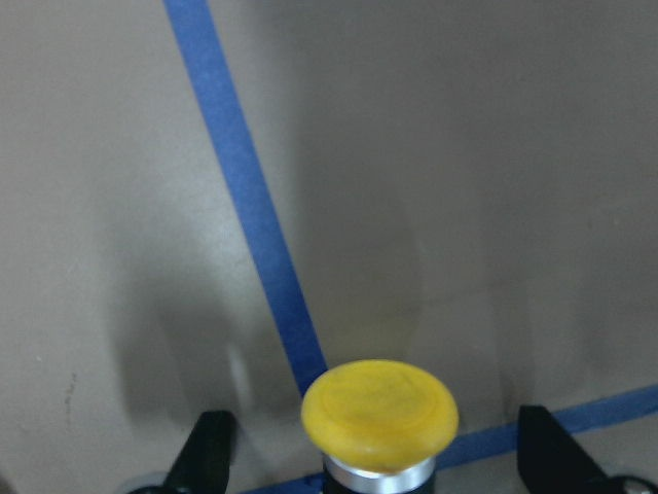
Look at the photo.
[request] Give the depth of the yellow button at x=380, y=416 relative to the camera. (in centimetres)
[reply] Roughly 11.5 cm
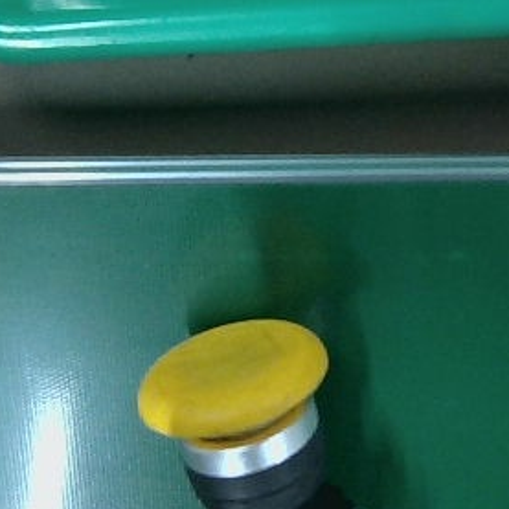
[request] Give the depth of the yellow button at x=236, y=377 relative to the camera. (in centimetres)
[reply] Roughly 17.0 cm
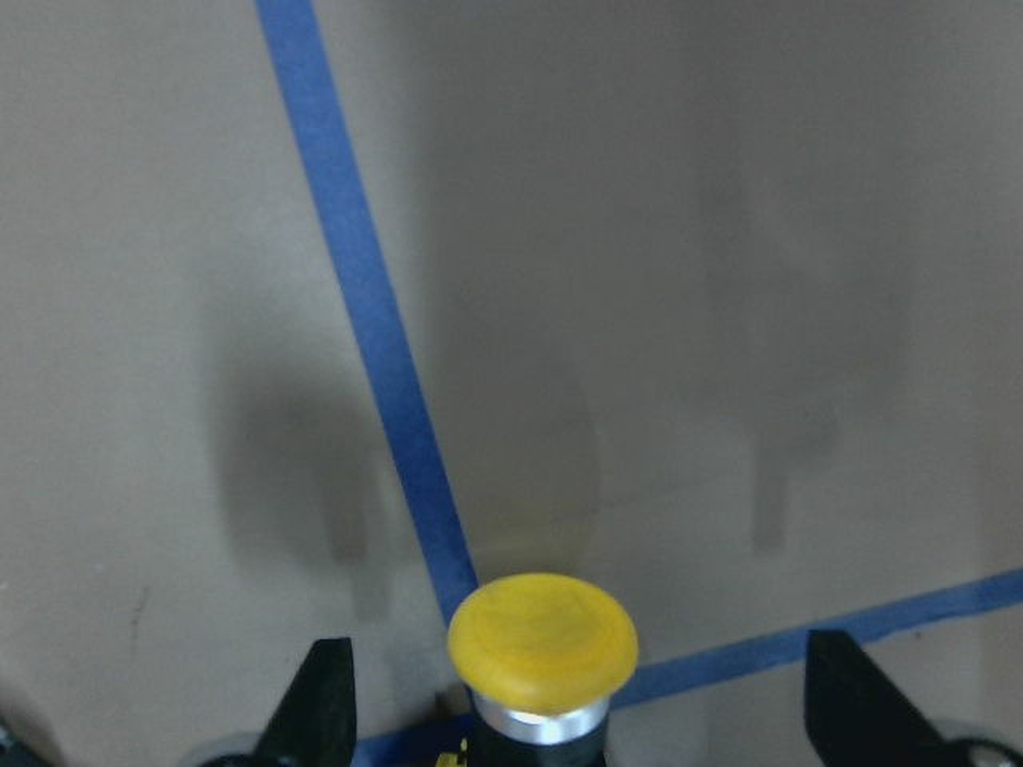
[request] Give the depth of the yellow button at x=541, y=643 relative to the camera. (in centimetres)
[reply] Roughly 14.6 cm
